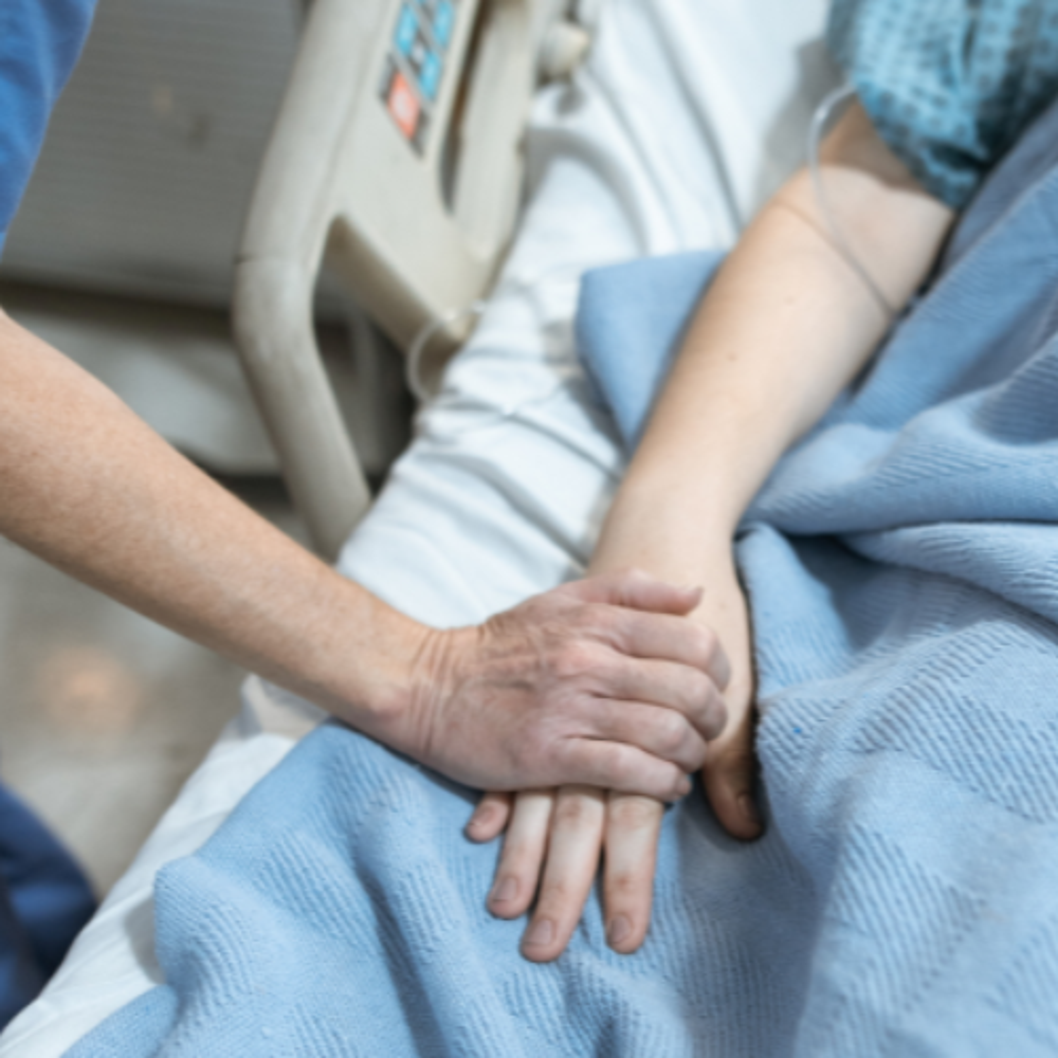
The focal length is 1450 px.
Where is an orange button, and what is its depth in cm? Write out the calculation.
Position in the image: (403, 104)
Opposite edges: (396, 73), (411, 138)
Apparent span = √((411 − 396)² + (138 − 73)²) = 67 px
Real span ≈ 4.0 cm
Distance = focal length × real span / apparent span = 1450 × 4.0 / 67 = 86.6 cm
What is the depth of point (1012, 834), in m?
0.552
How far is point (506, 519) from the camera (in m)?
0.792
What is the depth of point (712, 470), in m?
0.749
